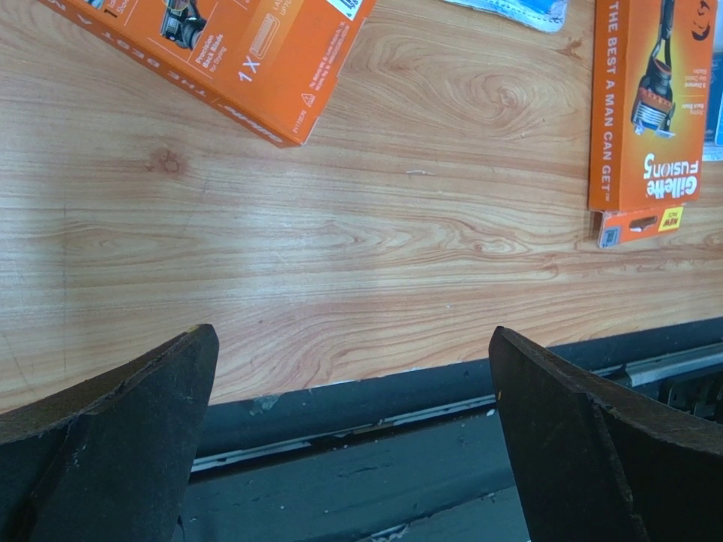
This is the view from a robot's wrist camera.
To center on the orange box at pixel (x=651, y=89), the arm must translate right.
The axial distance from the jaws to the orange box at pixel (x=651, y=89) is 22 centimeters.
